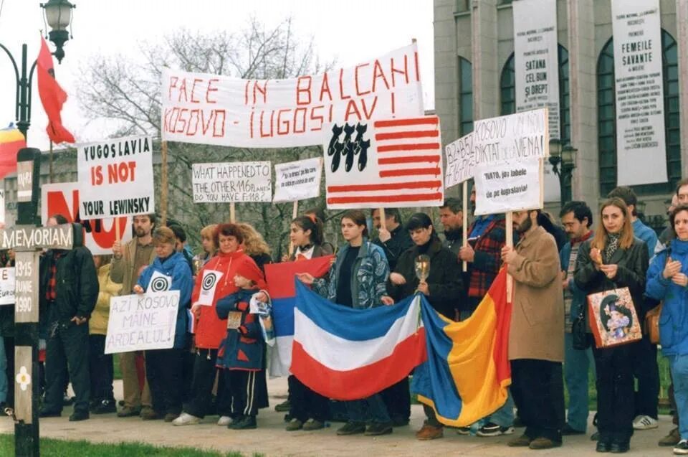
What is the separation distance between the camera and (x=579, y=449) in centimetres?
1030

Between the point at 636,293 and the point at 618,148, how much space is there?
127 ft

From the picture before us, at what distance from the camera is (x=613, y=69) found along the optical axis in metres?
51.8

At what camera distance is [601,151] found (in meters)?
52.2

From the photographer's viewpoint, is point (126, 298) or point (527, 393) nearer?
point (527, 393)

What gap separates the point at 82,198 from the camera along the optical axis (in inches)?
584

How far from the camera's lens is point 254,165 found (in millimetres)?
14773

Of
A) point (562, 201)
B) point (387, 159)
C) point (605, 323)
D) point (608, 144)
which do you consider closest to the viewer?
point (605, 323)

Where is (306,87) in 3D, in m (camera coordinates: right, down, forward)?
(-0.42, -1.55, 13.96)

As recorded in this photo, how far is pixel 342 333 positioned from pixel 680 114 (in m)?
39.1

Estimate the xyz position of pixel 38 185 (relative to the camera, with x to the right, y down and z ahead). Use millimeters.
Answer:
(-2363, -332, 9773)

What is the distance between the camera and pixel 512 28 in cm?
5469

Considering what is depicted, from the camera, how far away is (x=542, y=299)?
34.7 feet

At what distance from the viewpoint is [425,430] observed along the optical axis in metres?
11.2

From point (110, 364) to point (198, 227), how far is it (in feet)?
104

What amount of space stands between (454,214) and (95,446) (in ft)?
12.8

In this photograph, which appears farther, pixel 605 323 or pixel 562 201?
pixel 562 201

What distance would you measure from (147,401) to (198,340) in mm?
1420

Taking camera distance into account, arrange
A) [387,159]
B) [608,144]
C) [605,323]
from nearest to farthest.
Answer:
[605,323], [387,159], [608,144]

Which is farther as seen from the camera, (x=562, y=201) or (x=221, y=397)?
(x=562, y=201)

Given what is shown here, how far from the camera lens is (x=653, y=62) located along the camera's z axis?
4619 cm

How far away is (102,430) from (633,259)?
5707 mm

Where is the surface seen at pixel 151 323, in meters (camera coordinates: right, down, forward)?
(-2.05, 1.01, 13.46)
